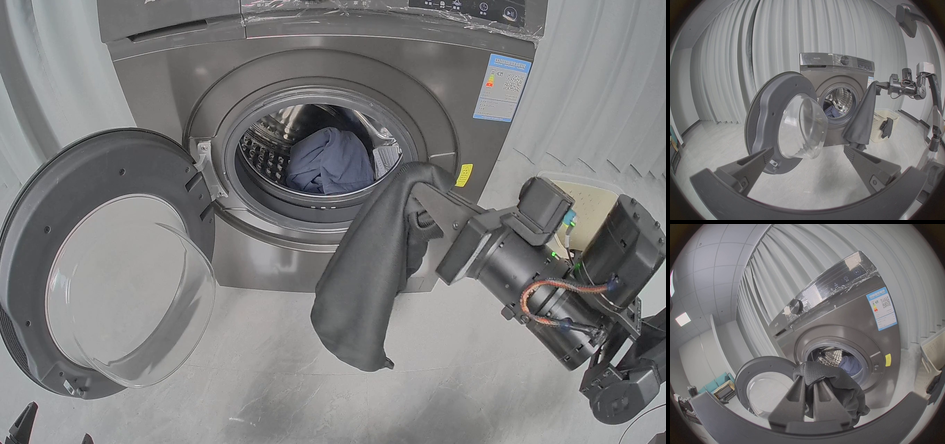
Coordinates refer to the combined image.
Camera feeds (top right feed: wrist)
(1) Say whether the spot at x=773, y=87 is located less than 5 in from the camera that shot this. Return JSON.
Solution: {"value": false}
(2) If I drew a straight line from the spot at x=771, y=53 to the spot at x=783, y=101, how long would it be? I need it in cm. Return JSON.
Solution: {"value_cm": 98.1}
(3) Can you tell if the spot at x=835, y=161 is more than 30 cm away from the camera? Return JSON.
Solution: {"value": true}
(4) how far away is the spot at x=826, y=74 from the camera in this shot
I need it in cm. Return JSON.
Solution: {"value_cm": 44.8}
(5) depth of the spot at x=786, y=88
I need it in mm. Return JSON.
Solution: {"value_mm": 204}
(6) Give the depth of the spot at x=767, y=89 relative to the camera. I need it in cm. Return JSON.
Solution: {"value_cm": 16.7}
